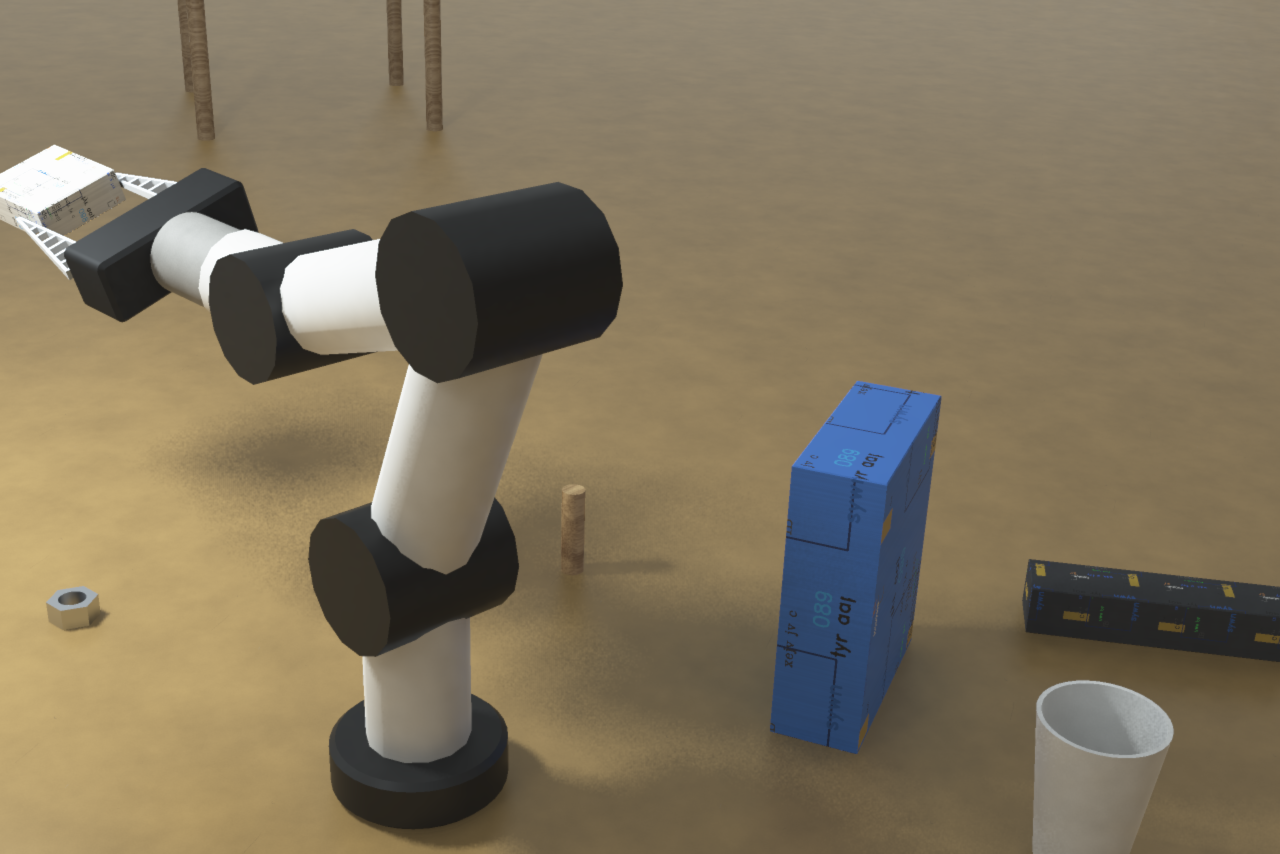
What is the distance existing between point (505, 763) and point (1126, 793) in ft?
1.239

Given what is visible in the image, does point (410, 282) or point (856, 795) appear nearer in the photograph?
point (410, 282)

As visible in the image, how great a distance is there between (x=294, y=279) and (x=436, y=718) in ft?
0.936

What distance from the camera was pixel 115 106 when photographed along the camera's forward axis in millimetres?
2692

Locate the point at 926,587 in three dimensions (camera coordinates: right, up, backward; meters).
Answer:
(0.232, -0.130, -1.230)

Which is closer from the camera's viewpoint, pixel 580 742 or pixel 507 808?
pixel 507 808

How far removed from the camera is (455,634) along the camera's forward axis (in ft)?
3.013

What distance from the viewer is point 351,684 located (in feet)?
3.533

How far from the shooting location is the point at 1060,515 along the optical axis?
53.40 inches

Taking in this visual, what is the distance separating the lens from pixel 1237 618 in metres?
1.136

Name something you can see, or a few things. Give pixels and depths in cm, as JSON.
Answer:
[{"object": "cup", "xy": [1092, 782], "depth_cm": 86.9}, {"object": "box", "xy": [58, 191], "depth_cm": 115.1}]

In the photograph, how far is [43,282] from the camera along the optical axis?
1.830m

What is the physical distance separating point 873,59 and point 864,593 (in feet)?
8.477

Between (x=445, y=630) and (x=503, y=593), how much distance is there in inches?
1.65

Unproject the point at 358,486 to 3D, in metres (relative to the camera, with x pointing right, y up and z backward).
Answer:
(-0.252, -0.053, -1.361)

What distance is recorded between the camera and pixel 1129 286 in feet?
6.425

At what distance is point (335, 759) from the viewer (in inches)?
37.22

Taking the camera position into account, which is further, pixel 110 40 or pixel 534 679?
pixel 110 40
